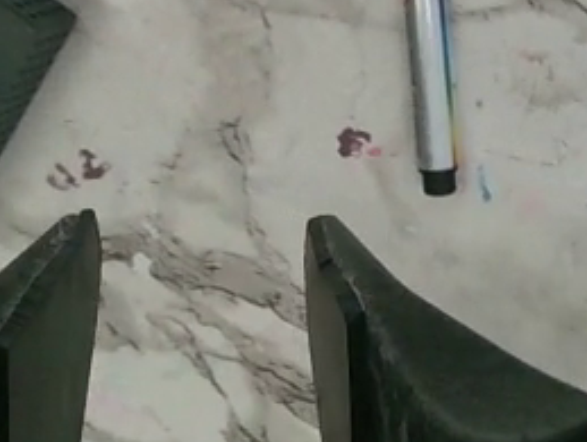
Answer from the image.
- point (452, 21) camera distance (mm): 226
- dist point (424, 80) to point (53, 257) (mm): 130
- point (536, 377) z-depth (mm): 87
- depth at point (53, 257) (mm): 123
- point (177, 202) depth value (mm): 261
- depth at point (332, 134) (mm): 243
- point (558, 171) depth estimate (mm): 234
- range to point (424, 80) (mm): 227
